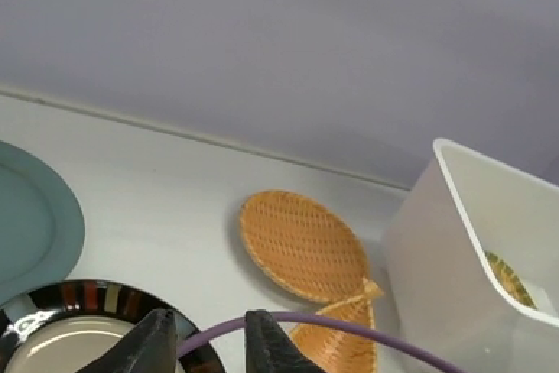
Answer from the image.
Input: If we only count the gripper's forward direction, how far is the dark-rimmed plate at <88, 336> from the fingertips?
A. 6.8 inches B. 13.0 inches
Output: A
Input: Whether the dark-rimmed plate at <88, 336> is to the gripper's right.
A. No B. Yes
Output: A
